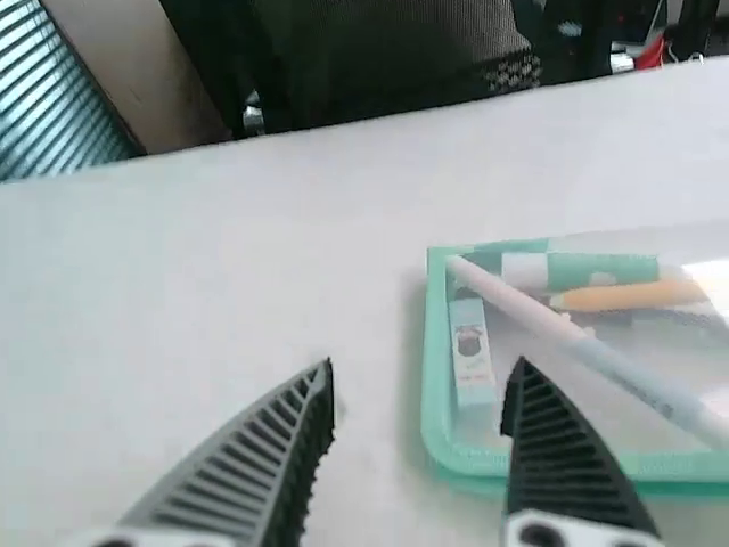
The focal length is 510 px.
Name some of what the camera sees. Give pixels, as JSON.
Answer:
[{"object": "pen", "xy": [570, 337]}, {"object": "pouch", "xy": [439, 375]}]

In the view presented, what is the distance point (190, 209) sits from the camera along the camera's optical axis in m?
0.377

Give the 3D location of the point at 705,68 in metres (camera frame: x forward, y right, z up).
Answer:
(0.359, 0.239, 0.146)

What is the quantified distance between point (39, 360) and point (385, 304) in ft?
0.664

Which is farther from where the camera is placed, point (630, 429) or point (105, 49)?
point (105, 49)

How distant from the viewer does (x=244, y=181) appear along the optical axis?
38.8 centimetres

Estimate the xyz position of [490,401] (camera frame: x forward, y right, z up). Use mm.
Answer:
(215, 52, -52)

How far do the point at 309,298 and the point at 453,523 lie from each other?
14.0 cm

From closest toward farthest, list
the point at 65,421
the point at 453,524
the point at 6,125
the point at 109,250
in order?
the point at 453,524, the point at 65,421, the point at 109,250, the point at 6,125

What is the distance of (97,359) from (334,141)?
0.741 ft

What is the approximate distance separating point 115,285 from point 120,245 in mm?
44

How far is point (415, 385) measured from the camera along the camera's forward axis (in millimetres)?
228

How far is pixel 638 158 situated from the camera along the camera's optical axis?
30.7 centimetres

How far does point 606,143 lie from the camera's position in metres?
0.324

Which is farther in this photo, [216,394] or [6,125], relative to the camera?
[6,125]

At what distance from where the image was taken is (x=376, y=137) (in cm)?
39.0

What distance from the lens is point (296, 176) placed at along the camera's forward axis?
1.239 ft

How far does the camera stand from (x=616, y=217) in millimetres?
276
